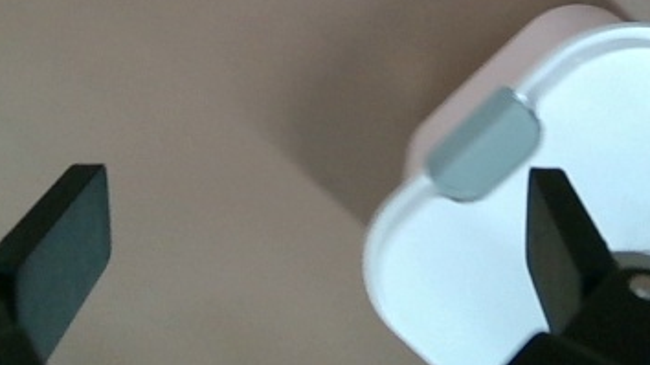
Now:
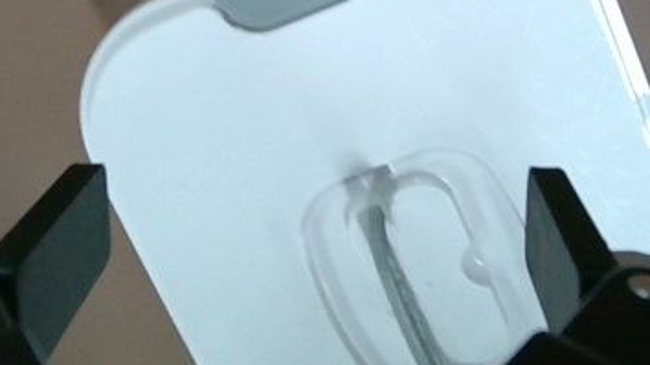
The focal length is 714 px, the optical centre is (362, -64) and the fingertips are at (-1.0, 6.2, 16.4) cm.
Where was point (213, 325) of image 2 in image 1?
out of view
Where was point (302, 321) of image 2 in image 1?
out of view
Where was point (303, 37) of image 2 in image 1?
[514, 190]
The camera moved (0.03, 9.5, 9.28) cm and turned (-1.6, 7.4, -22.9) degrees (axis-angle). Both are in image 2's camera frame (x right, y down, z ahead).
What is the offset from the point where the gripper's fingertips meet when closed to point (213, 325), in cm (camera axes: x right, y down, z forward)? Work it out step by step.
Same point in image 1: out of view, so can't triangulate
Depth: about 32.6 cm
Right of the camera: about -6.8 cm
Down from the camera: about 18.0 cm
From the fingertips = (right, down, depth) - fingertips = (-6.8, 18.0, 32.6) - (-1.0, 6.2, 16.4) = (-5.8, 11.8, 16.2) cm
Between the fingers? no
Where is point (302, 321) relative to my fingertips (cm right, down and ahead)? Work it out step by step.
Same point in image 1: out of view, so can't triangulate
Depth: about 32.6 cm
Right of the camera: about -2.8 cm
Down from the camera: about 17.8 cm
From the fingertips = (right, down, depth) - fingertips = (-2.8, 17.8, 32.6) - (-1.0, 6.2, 16.4) = (-1.8, 11.6, 16.2) cm
Between the fingers? no
